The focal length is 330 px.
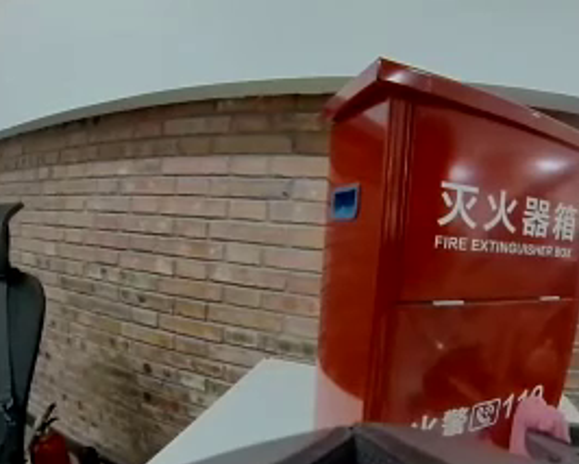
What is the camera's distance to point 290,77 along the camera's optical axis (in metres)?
0.694

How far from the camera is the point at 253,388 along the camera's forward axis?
0.698 meters

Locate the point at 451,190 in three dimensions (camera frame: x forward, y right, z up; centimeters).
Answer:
(29.1, 15.4, 4.2)

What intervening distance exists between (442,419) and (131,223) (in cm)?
103.1

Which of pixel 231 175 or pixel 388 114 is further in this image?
pixel 231 175

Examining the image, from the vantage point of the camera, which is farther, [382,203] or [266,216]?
[266,216]

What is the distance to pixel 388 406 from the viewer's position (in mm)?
292

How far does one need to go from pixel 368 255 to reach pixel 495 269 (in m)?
0.144

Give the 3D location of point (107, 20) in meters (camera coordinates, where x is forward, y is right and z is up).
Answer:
(0.905, -0.577, 0.651)

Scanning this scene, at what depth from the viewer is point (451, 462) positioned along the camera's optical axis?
0.228 feet

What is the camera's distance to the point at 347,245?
1.186 feet

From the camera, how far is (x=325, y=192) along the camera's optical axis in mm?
813

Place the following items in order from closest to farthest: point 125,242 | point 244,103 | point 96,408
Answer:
1. point 244,103
2. point 125,242
3. point 96,408

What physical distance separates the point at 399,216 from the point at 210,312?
0.777m

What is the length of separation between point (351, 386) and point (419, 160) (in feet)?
0.799

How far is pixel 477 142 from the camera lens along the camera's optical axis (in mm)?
294

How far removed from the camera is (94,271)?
1123 millimetres

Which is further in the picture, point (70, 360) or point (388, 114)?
point (70, 360)

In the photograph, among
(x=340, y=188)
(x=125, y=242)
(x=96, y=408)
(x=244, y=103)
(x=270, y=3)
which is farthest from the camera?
(x=96, y=408)

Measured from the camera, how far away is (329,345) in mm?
411

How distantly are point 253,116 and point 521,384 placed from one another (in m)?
0.844

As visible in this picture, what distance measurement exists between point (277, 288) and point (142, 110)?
713 millimetres

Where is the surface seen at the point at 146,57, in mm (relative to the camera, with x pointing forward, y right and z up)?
(841, -395, 471)
